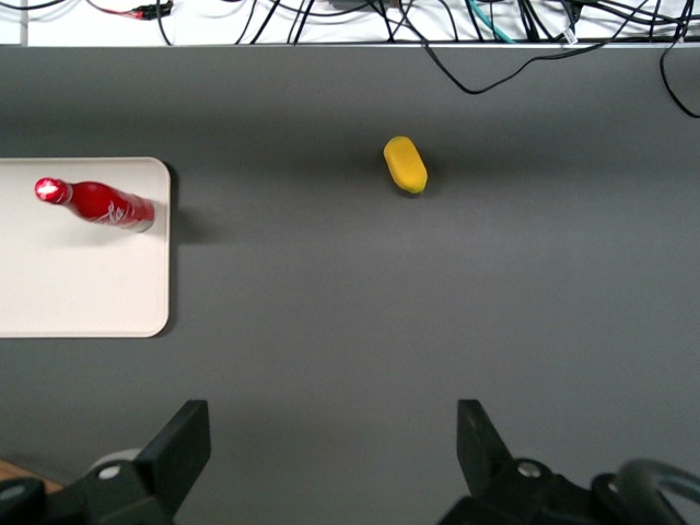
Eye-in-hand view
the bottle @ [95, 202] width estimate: 48 mm
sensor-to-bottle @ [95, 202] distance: 504 mm
